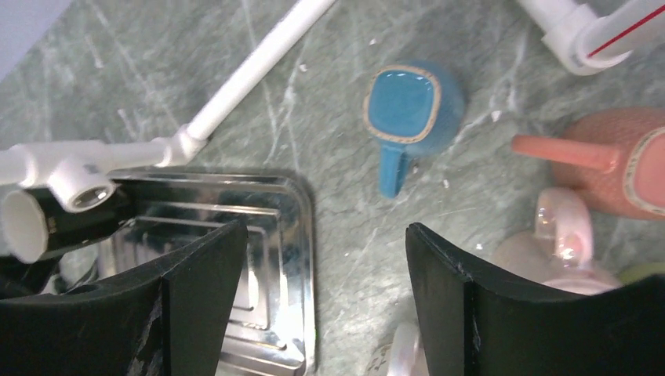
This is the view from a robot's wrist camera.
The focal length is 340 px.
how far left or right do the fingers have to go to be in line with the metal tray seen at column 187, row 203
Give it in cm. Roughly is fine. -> 19cm to the left
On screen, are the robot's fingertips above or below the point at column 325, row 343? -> above
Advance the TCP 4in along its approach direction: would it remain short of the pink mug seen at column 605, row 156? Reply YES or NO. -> NO
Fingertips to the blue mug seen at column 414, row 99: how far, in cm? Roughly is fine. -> 12cm
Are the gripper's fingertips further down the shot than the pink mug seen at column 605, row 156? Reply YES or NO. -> YES
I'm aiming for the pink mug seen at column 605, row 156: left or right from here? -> right
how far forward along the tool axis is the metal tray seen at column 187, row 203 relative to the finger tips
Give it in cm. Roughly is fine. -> 18cm
